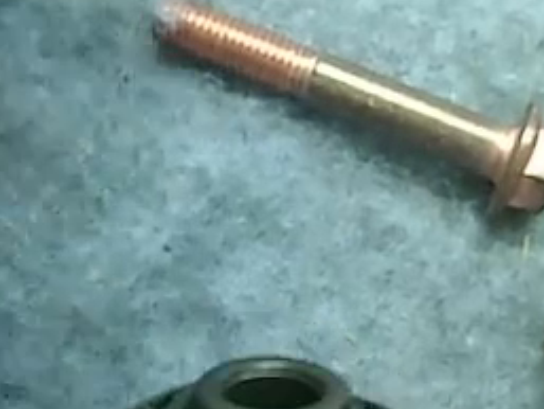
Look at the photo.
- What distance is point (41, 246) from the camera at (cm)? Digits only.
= 16.7
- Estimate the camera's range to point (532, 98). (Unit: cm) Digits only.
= 17.1
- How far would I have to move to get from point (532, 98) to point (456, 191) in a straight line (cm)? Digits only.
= 2.2
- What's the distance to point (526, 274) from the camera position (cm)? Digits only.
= 16.7
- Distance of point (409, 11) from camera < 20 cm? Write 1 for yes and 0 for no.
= 1
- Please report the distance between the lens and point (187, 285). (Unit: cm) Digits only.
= 16.6
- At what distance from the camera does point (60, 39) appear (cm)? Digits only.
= 17.2
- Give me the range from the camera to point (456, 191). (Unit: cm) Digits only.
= 16.9
